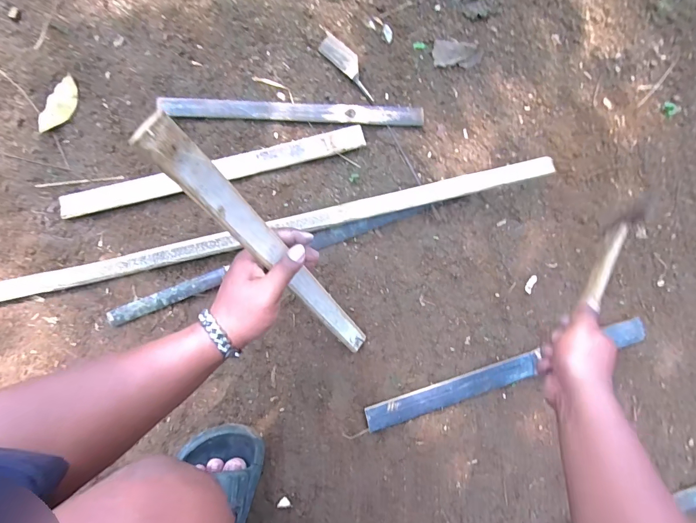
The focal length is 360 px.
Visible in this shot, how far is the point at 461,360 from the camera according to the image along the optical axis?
1.837 ft

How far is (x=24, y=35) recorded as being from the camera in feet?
1.936

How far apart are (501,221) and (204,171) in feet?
1.574

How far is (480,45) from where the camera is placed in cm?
62.3

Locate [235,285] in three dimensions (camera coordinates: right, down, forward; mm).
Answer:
(-110, 23, 353)

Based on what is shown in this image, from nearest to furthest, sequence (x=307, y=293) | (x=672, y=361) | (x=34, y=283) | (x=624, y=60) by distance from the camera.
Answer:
(x=307, y=293)
(x=34, y=283)
(x=672, y=361)
(x=624, y=60)

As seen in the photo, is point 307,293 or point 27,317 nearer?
point 307,293

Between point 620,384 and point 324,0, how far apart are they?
808mm

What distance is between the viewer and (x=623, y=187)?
2.044 ft

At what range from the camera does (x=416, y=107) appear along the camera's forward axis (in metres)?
0.605

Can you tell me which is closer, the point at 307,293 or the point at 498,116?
the point at 307,293

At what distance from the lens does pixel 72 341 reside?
53.8 centimetres

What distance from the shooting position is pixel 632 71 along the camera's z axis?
2.201 feet

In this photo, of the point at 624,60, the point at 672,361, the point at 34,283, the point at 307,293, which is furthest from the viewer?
the point at 624,60

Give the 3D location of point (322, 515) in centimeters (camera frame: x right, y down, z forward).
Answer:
(-3.7, 36.6, 52.2)

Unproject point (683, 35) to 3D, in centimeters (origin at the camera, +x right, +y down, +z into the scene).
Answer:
(63.3, -42.6, 68.6)

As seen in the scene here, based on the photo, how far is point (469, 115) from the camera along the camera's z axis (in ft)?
2.034

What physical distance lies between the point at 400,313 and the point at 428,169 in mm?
238

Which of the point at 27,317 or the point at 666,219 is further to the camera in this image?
the point at 666,219

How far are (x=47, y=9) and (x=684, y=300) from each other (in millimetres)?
1163

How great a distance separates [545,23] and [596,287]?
0.493m

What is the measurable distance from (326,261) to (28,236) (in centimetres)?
44.7

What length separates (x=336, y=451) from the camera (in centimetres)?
53.8
